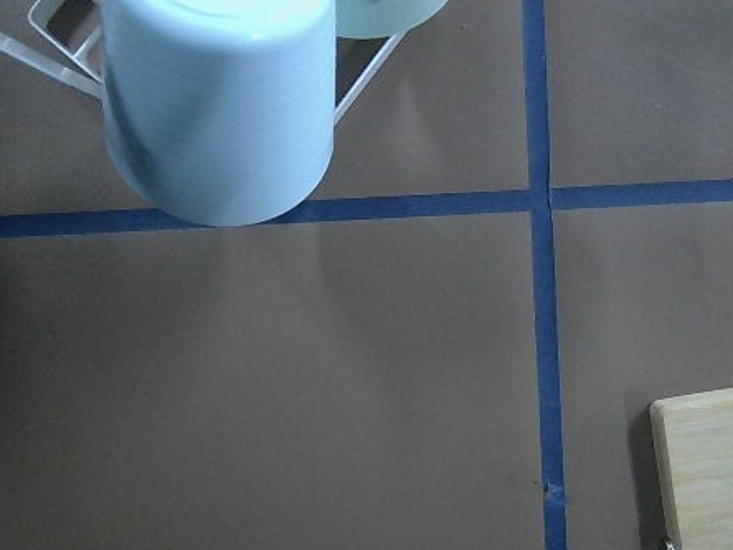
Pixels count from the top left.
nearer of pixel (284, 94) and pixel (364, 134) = Pixel (284, 94)
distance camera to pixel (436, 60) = 34.4 cm
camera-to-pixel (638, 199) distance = 33.9 cm
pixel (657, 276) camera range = 33.8 cm
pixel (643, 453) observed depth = 34.0 cm
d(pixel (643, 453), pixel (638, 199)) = 11.6 cm
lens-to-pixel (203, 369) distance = 35.3 cm
